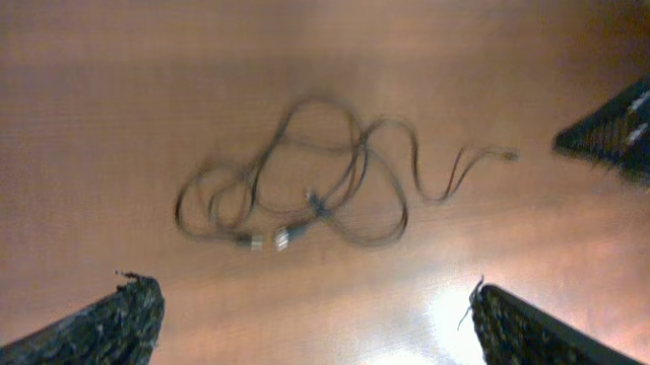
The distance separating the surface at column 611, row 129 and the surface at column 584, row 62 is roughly 0.54 metres.
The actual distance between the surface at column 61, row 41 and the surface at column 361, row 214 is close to 0.41 metres.
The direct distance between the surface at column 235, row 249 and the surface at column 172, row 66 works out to 0.24 metres.
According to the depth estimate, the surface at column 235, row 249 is 0.39 metres from the camera.
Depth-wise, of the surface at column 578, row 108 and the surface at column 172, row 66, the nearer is the surface at column 172, row 66.
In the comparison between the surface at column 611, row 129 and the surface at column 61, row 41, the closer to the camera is the surface at column 611, row 129.
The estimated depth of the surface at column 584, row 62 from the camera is 0.63 metres.
